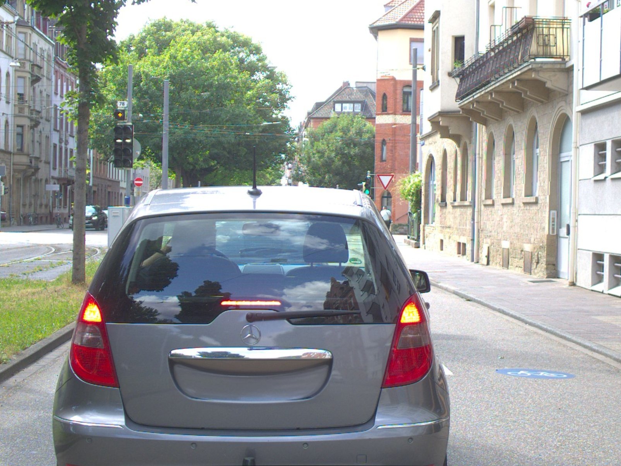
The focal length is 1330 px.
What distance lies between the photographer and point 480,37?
133 ft

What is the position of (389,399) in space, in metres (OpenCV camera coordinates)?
(0.33, 0.69, 5.57)

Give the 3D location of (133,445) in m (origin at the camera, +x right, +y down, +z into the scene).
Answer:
(-0.73, 0.87, 5.47)

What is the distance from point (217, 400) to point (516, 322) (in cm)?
1378

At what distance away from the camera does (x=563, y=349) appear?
1527cm

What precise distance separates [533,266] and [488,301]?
9238 mm

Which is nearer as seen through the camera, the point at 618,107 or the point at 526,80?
the point at 618,107

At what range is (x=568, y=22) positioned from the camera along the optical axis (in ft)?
90.5

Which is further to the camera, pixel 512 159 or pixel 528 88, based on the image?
pixel 512 159

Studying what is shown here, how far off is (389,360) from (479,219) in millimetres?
36478

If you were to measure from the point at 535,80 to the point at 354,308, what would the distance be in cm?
2430

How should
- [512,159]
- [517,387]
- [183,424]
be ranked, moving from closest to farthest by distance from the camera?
[183,424] → [517,387] → [512,159]

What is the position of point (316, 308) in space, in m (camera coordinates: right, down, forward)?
(0.02, 0.34, 6.02)

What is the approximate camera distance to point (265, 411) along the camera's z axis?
5.55 metres

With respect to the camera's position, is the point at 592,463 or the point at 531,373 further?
the point at 531,373

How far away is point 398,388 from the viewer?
18.3 ft

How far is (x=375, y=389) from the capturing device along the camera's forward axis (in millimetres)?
5542

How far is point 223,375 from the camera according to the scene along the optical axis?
18.2 feet

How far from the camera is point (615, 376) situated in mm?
12749

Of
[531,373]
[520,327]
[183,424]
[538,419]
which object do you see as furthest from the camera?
[520,327]

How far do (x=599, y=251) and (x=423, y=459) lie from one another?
20.9 metres

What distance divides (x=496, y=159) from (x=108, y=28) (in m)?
18.7

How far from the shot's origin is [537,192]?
32.3 m
